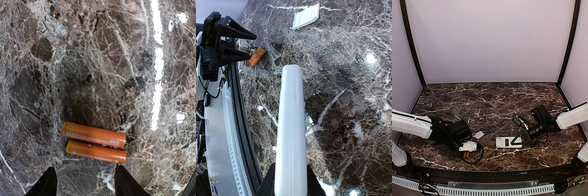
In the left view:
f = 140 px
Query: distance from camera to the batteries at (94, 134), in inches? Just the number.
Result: 3.5
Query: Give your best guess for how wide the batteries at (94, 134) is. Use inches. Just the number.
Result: 0.4
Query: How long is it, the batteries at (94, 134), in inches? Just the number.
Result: 1.7
